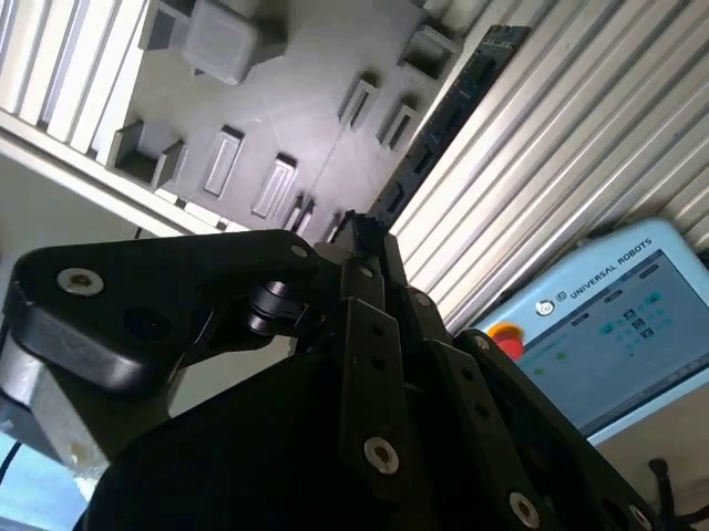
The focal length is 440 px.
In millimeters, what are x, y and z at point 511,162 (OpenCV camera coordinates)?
(133, -86, 367)

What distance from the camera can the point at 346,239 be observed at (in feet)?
0.491

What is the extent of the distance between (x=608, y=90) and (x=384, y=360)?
0.356 m

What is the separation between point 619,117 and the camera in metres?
0.350

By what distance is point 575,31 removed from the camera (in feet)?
1.051

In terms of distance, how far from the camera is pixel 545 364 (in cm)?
43.6

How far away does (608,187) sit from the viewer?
1.240ft

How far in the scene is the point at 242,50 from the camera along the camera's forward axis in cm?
19.5

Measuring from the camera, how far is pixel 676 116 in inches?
13.78

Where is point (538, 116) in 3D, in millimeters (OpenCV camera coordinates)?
(149, -119, 349)

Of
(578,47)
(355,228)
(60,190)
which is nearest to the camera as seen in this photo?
(355,228)

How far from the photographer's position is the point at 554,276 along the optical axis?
1.260 ft

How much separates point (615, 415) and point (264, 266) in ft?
1.648

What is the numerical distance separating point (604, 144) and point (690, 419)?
1.819 metres

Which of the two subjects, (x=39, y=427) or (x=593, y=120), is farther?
(x=593, y=120)

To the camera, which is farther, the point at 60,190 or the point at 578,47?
the point at 60,190

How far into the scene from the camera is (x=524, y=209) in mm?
387

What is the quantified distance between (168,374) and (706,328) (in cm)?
50.7

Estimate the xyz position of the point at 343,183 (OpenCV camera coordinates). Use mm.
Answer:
(-8, -68, 365)

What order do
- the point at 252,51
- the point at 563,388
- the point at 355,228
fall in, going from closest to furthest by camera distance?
the point at 355,228
the point at 252,51
the point at 563,388

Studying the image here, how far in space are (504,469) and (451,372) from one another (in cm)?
2.3

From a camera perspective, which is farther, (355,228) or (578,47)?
(578,47)

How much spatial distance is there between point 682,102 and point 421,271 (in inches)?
9.87
